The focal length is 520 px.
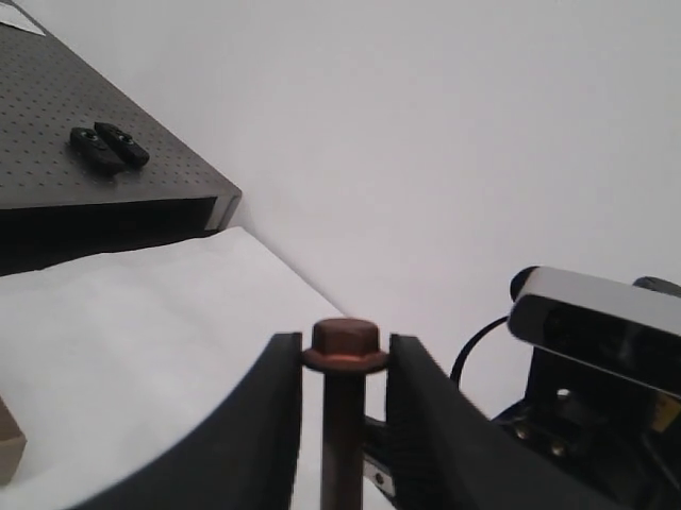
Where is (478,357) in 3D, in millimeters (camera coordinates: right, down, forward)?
(186, 171, 719)

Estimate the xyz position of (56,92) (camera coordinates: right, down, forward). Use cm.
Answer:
(-42.6, -20.9, 79.6)

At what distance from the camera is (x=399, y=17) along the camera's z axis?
2.323 ft

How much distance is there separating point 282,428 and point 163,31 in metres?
0.921

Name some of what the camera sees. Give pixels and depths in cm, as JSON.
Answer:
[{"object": "bolt", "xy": [344, 352], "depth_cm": 11.6}]

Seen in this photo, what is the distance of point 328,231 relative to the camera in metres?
0.807

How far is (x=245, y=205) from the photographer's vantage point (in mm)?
869

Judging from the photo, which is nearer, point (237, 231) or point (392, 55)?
point (392, 55)

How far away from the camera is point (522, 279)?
0.688ft

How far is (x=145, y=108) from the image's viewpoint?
0.924 meters

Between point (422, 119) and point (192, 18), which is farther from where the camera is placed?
point (192, 18)

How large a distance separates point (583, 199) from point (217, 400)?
0.485 meters

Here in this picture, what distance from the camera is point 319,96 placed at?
2.546 ft

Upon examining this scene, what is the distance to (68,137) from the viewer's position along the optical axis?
711mm

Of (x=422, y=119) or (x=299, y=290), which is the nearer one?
(x=422, y=119)

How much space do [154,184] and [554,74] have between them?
1.777 ft

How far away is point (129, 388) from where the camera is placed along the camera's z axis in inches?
19.98

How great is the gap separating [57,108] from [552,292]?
2.532ft
